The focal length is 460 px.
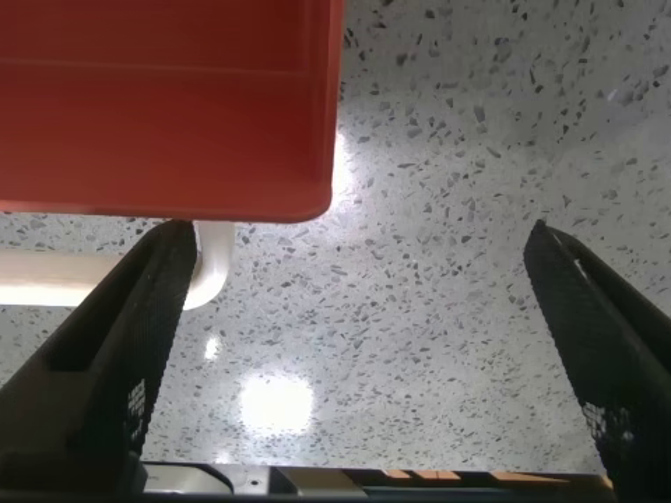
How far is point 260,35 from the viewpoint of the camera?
0.120 m

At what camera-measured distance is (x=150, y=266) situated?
0.306ft

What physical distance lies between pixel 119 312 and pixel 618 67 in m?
0.146

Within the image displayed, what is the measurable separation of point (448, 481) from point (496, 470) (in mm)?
90

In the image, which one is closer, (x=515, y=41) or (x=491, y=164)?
(x=515, y=41)

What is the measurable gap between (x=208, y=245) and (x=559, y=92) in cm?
11.2

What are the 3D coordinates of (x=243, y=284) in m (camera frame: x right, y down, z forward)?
(-0.036, 0.013, 0.176)

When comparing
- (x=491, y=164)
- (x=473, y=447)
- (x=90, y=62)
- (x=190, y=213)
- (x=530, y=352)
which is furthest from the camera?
(x=473, y=447)

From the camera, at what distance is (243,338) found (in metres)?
0.194

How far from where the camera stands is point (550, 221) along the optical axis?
164 millimetres

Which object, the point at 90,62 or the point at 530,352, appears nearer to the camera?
the point at 90,62

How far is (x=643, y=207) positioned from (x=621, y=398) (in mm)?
106

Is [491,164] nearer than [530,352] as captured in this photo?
Yes

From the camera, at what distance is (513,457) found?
0.265m

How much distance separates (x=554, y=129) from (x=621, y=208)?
45 mm

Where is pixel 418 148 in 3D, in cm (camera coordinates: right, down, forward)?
(2.6, -3.3, 14.5)

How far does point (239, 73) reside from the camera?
0.416 feet

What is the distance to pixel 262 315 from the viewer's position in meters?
0.186

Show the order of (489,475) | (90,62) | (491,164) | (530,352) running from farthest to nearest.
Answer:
(489,475) > (530,352) > (491,164) > (90,62)

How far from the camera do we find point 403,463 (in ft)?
0.865

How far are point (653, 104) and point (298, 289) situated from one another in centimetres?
13.3

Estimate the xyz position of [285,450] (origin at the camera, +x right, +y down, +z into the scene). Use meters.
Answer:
(-0.028, 0.111, 0.250)

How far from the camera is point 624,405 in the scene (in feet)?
0.273
